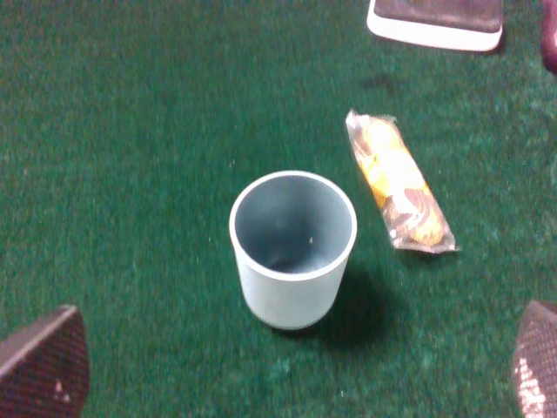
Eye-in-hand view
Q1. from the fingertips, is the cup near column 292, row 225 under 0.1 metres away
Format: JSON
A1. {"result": false}

